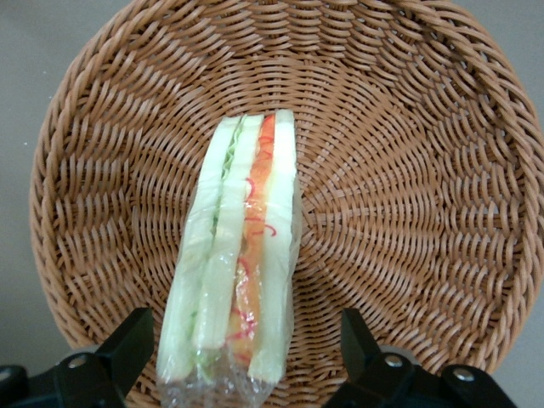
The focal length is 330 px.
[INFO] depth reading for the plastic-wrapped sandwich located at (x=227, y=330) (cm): 12.1
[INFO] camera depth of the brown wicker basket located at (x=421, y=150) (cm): 21.7
